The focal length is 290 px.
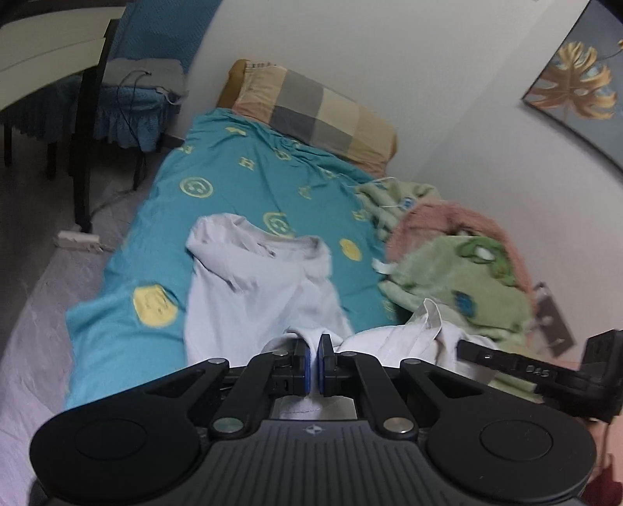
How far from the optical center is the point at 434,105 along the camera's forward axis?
1.25 m

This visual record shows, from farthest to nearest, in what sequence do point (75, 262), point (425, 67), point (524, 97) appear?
point (425, 67) > point (524, 97) > point (75, 262)

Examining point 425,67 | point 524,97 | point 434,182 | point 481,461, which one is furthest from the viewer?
point 434,182

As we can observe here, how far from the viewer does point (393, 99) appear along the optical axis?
1.23 meters

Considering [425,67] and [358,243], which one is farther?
[425,67]

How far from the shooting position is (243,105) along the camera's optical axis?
0.94 meters

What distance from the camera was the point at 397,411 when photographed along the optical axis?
0.07m

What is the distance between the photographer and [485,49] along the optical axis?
0.98m

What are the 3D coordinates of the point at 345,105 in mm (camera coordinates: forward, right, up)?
(1071, 132, 692)

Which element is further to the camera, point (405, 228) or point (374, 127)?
point (374, 127)

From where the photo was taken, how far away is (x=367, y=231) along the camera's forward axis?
85.3 cm

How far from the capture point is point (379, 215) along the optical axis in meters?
0.90

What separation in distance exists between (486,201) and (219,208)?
1.10 m

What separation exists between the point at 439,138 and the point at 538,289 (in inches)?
39.89

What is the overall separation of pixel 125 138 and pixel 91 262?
47.4 centimetres

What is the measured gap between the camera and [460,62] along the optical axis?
3.476 ft

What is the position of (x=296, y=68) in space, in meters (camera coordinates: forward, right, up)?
(1.091, -0.083, 0.926)

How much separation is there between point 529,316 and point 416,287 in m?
0.30

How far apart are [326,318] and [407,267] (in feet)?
1.00

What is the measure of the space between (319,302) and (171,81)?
1037mm

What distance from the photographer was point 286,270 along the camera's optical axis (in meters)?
0.51

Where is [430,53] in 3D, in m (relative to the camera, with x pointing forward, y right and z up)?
(1.042, 0.567, 1.064)

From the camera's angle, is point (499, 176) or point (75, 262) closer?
point (75, 262)
